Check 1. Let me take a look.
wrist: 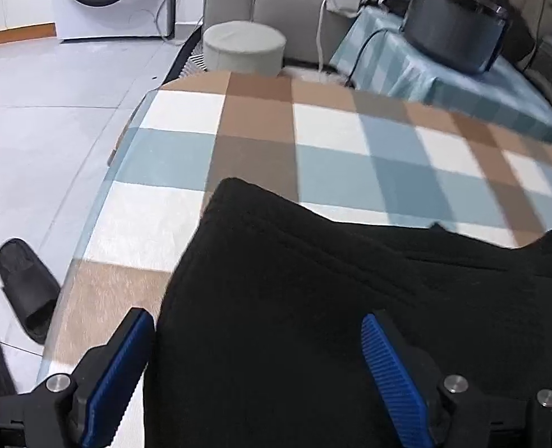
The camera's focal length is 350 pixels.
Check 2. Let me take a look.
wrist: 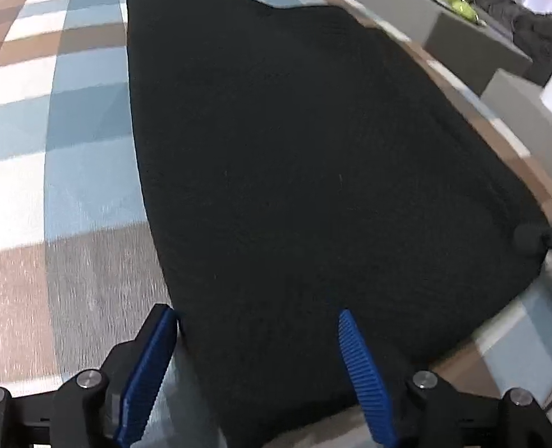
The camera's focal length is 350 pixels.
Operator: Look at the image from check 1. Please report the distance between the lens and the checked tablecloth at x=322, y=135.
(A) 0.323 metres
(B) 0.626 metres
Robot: A
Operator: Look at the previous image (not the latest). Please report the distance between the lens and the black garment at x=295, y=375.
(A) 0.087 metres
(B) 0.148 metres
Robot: B
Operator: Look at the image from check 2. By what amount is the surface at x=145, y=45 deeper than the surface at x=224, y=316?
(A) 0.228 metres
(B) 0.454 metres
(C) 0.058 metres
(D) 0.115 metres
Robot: D
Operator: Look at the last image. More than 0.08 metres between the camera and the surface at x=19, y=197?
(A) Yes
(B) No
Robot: A
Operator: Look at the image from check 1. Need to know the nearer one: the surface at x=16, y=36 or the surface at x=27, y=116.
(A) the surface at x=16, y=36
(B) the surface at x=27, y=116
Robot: B
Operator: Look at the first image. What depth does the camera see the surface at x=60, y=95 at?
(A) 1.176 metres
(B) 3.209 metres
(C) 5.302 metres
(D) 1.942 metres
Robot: A
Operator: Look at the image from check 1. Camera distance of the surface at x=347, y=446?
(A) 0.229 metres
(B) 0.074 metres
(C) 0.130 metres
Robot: C
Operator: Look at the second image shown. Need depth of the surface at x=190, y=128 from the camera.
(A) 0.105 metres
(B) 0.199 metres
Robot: B
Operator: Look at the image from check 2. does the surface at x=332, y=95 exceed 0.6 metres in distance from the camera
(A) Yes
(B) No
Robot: B
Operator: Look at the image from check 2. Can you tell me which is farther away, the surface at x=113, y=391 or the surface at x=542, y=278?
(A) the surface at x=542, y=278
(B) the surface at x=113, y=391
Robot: A
